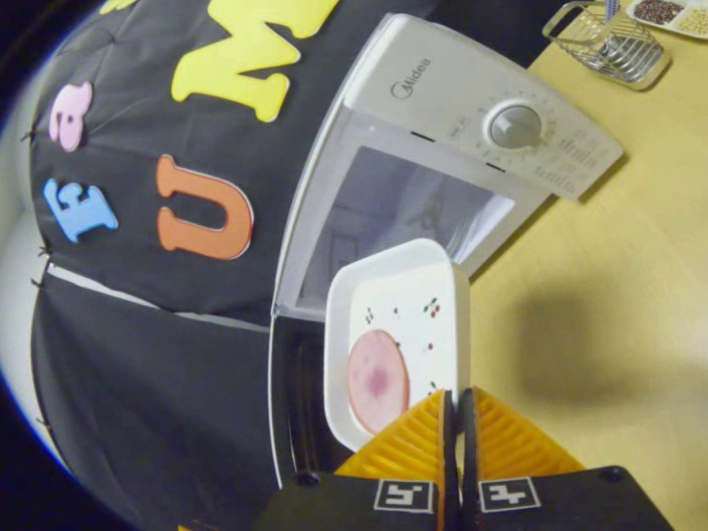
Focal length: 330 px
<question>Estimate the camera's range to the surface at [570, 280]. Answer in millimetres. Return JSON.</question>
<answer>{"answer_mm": 260}</answer>
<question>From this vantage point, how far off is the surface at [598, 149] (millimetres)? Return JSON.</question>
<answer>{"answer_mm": 199}</answer>
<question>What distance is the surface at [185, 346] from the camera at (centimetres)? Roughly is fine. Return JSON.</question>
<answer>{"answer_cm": 80}</answer>
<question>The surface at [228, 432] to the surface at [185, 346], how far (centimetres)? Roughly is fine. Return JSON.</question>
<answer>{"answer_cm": 37}</answer>
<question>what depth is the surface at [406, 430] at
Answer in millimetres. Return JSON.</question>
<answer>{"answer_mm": 106}</answer>
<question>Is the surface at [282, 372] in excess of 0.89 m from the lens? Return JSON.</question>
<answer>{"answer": false}</answer>
